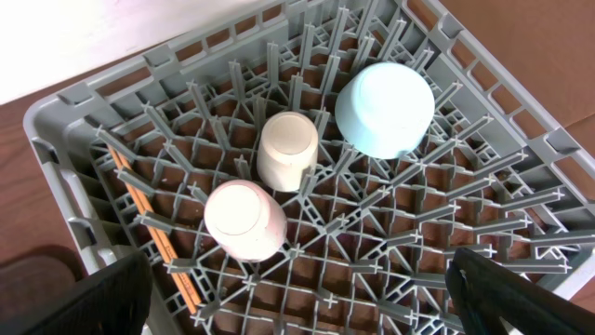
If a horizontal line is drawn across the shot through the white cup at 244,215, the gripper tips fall below it.
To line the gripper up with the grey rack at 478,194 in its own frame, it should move 9.4 inches to the right and 4.9 inches down.
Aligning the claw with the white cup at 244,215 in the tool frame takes 1.7 inches to the left and 2.8 inches down.
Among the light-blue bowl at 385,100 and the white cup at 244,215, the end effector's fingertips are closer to the white cup.
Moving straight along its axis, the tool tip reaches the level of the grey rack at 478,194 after 10.7 inches.
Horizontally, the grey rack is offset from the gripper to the right.
